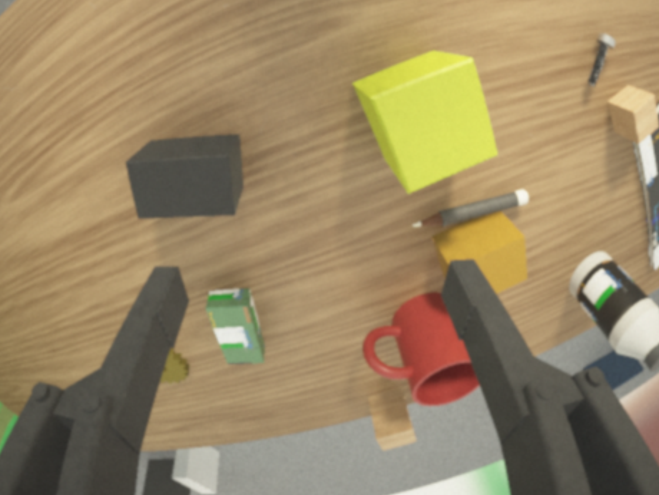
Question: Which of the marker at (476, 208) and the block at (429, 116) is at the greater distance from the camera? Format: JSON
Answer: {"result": "marker"}

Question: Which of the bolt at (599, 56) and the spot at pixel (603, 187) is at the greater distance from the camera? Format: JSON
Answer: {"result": "spot at pixel (603, 187)"}

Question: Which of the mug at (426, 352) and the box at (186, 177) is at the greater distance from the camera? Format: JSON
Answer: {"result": "mug"}

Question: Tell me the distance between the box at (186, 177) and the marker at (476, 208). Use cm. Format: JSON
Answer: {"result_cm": 20.2}

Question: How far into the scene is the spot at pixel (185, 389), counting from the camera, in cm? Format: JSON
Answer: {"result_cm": 36.1}

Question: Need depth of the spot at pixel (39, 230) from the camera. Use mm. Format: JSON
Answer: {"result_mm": 231}

